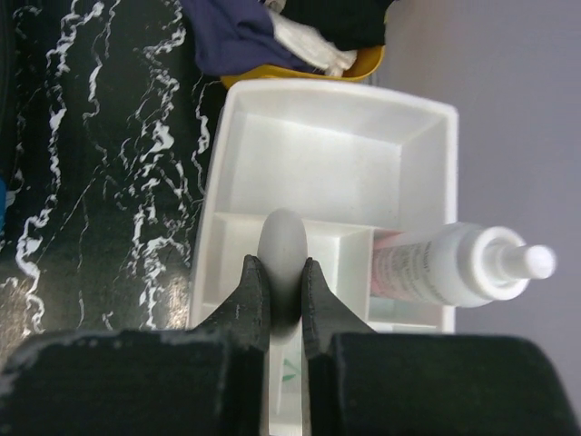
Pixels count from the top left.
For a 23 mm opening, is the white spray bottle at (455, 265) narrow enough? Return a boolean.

False

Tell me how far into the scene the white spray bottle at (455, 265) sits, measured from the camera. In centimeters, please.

16.8 cm.

